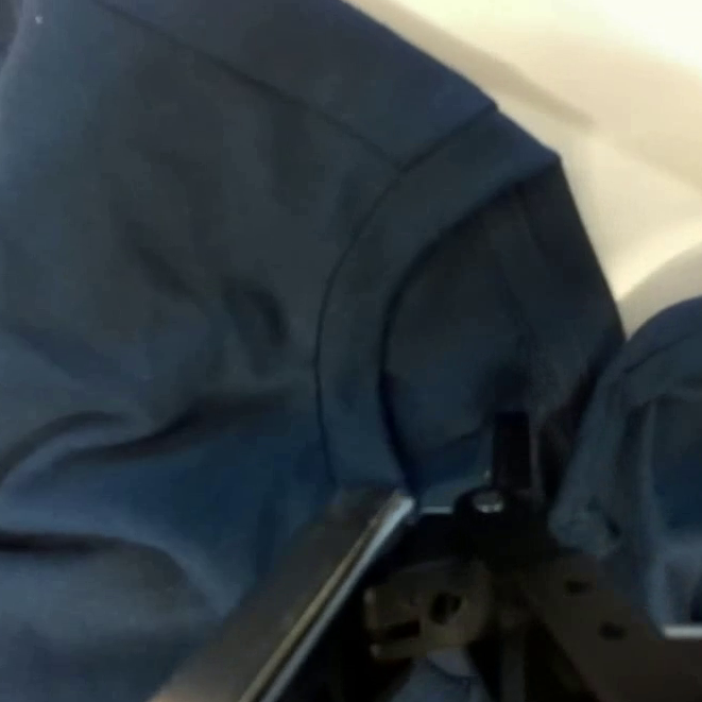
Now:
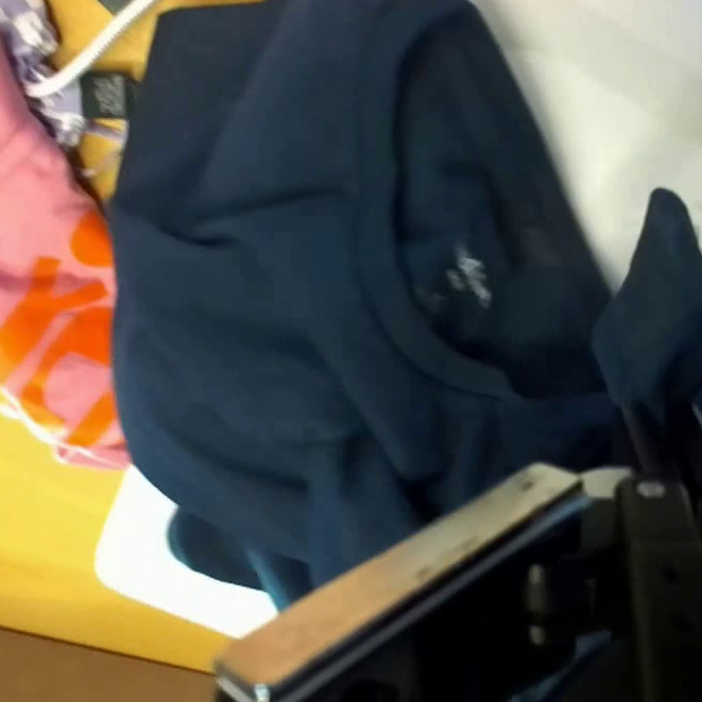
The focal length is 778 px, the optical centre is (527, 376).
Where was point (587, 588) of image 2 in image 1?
on the gripper
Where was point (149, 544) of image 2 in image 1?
out of view
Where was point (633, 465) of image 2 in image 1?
on the gripper
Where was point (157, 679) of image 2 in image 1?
out of view
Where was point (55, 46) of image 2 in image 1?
out of view
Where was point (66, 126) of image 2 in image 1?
out of view
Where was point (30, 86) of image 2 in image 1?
out of view
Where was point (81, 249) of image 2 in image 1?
out of view
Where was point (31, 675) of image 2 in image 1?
out of view
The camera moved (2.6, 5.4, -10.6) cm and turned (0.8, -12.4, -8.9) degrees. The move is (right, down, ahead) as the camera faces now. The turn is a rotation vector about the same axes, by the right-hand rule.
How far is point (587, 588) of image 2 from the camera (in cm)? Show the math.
Match in image 1: it moves with the camera, so can't triangulate
Depth by eye: about 12.2 cm
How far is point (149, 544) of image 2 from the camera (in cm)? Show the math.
Match in image 1: out of view, so can't triangulate
Depth by eye: about 35.9 cm
